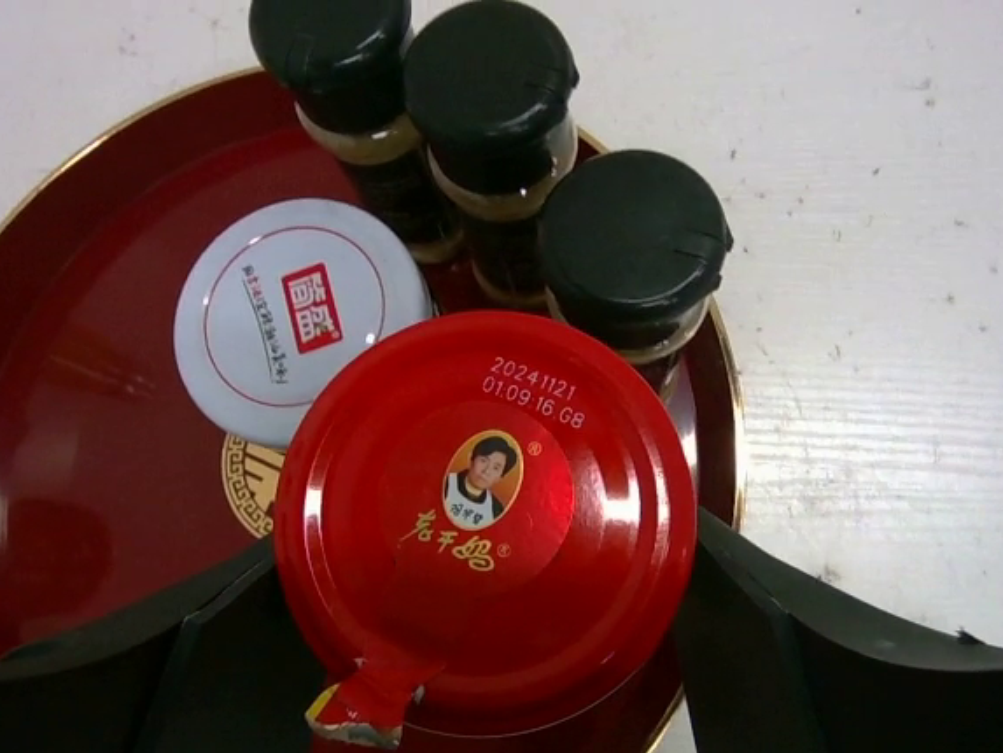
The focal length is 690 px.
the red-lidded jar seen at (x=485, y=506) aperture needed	64 millimeters
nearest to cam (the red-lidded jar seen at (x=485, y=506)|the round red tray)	the red-lidded jar
